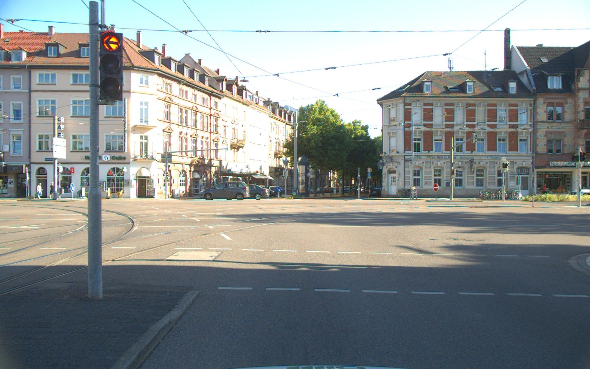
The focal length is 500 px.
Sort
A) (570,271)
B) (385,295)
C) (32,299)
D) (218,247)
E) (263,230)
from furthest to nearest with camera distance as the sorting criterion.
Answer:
(263,230) > (218,247) > (570,271) > (385,295) > (32,299)

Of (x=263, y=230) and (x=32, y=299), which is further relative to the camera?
(x=263, y=230)

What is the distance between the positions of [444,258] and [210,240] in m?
5.53

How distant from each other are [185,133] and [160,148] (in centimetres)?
681

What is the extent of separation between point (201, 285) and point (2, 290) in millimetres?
2600

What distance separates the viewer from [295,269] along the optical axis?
8.51 m

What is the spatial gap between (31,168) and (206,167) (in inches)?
897

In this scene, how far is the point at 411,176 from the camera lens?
57840mm

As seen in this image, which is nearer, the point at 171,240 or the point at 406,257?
the point at 406,257

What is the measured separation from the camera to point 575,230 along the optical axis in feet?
52.8

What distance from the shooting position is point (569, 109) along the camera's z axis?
58276 millimetres

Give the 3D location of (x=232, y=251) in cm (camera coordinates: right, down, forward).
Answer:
(-141, 140, 1033)

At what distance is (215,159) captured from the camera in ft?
243

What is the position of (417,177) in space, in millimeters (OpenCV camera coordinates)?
(13780, -458, 58157)

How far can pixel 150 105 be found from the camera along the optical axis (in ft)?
192

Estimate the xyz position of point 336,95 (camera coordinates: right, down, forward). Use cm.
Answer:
(177, -388, 2358)

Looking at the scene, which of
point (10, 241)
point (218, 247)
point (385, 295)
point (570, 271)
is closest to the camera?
point (385, 295)

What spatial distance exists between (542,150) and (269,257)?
5674 centimetres

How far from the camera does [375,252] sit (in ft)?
35.7

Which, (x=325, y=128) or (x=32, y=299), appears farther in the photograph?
(x=325, y=128)

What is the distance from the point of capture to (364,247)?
1148 centimetres

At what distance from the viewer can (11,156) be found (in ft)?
186

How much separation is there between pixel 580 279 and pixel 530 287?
1.32 meters
